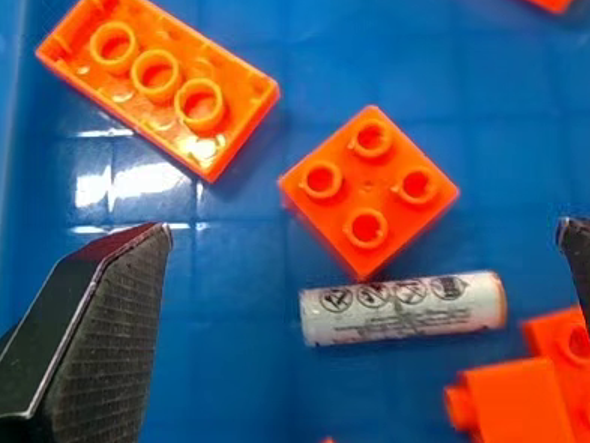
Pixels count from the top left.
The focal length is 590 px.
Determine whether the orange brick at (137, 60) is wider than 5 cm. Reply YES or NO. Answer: NO
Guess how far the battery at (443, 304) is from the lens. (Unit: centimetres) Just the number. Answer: 13.7
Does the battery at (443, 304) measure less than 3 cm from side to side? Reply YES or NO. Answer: YES
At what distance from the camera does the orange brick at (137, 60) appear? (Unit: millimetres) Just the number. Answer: 156
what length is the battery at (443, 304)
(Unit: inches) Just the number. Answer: 1.9
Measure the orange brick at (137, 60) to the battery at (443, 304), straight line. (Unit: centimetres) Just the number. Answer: 9.9
